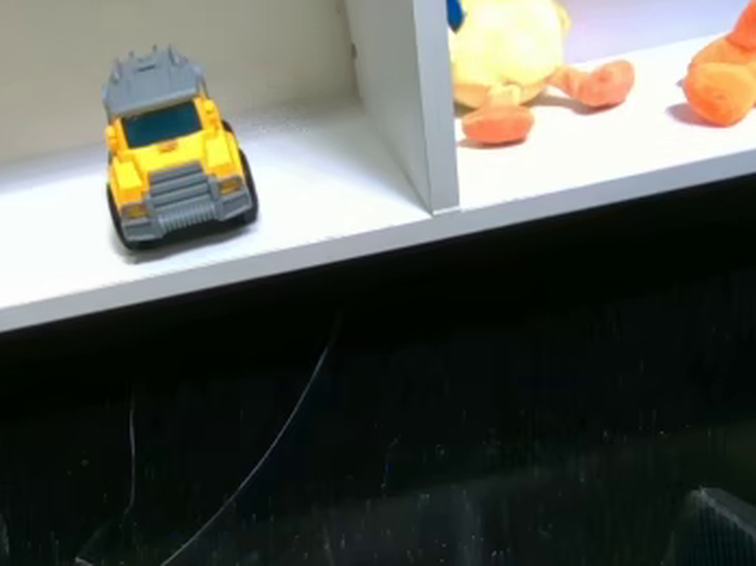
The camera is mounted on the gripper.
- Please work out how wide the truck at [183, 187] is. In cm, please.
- Approx. 5.2 centimetres
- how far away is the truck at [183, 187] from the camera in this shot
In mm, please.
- Approx. 286 millimetres
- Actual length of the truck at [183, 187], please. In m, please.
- Approx. 0.078 metres
